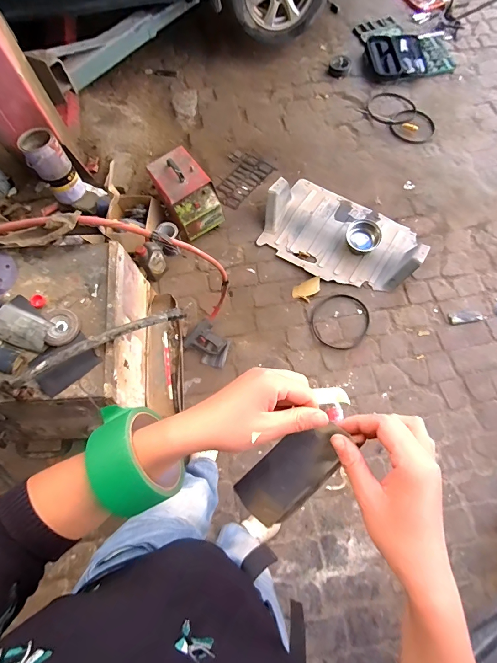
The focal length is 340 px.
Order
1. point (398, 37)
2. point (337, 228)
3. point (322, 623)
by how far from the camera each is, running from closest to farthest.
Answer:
point (322, 623), point (337, 228), point (398, 37)

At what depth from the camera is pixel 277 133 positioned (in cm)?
191.5

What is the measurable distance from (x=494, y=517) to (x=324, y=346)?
876mm

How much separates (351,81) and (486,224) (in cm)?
116.6

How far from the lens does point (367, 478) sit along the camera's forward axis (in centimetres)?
29.1

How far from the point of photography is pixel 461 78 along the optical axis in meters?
2.008

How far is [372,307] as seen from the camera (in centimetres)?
154.1

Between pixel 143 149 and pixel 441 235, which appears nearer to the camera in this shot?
pixel 441 235

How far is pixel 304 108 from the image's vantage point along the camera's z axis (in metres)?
1.979

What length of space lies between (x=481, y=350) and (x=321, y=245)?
2.733ft

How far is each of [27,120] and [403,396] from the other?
2.033 m

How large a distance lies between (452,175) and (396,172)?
0.284m

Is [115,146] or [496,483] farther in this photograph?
[115,146]

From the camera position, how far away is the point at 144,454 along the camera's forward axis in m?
0.296

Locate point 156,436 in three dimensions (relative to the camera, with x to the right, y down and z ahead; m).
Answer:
(-0.080, 0.092, 0.299)

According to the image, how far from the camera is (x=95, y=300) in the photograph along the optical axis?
2.663 ft

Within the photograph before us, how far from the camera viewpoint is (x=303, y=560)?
1.234 metres

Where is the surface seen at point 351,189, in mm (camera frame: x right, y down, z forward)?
(535, -740, 1785)

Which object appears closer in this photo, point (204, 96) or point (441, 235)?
point (441, 235)

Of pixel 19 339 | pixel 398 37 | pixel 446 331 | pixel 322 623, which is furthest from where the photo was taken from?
pixel 398 37

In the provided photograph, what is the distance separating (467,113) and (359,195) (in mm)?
851

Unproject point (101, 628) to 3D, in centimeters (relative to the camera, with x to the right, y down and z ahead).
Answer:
(-10.2, 20.5, 23.7)

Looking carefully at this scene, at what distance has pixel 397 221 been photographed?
5.600 ft
